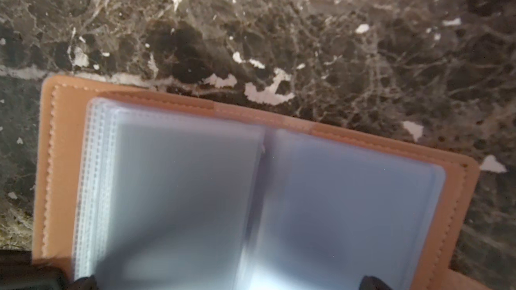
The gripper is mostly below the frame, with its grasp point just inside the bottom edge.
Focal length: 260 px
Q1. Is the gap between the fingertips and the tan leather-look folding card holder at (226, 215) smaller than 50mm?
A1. Yes.

